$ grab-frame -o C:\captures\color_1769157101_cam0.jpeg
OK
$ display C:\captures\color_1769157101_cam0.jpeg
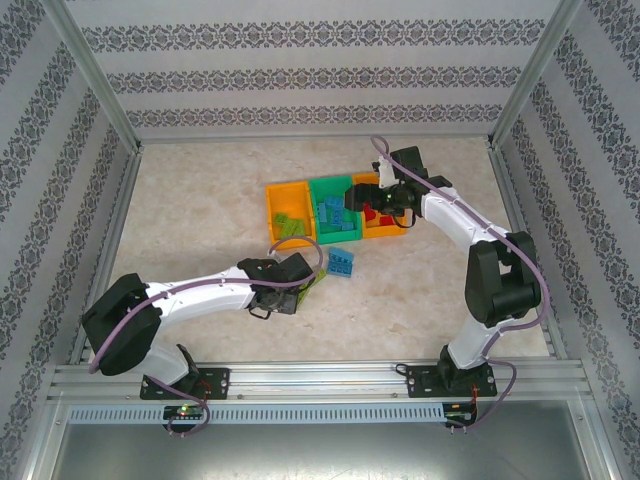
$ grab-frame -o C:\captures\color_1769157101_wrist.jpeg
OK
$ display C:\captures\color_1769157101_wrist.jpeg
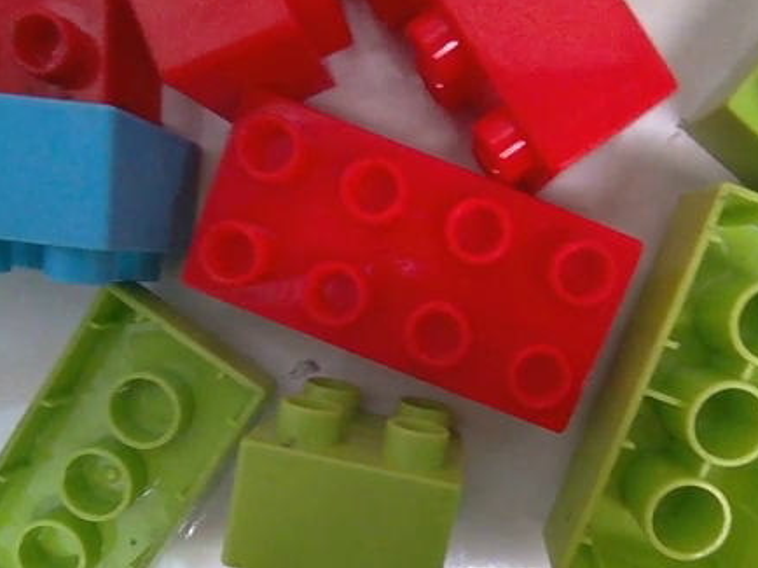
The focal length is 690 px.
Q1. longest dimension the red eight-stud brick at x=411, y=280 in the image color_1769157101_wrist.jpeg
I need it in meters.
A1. Approximately 0.063m.

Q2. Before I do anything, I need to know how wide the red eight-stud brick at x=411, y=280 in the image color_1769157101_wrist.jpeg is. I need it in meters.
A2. Looks like 0.031m.

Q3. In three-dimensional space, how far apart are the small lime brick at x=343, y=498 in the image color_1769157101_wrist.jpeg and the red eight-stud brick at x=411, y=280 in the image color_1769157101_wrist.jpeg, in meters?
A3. Straight line: 0.033m.

